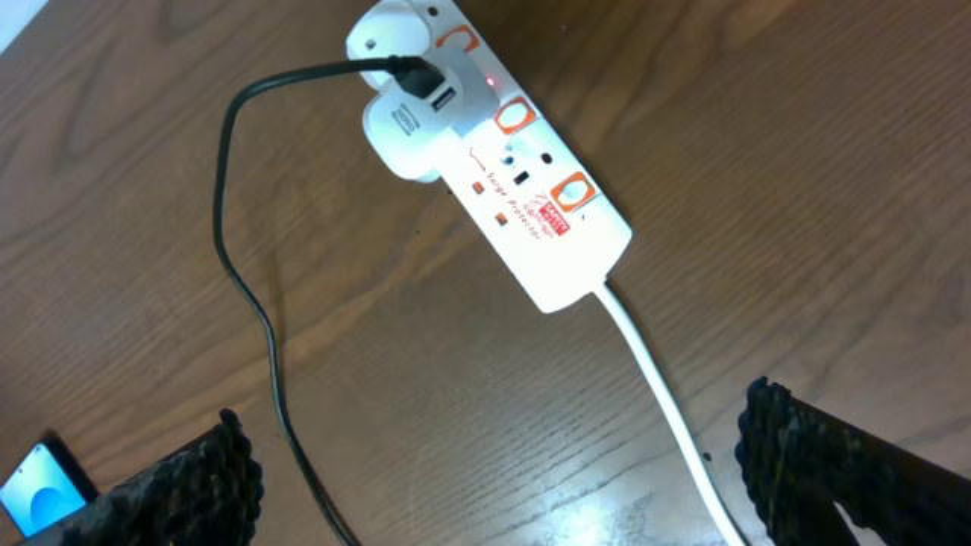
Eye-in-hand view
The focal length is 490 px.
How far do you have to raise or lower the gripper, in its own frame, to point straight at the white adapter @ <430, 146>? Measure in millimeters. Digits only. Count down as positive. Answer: -25
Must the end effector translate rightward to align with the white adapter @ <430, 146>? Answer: no
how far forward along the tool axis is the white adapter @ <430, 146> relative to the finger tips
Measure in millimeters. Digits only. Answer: 183
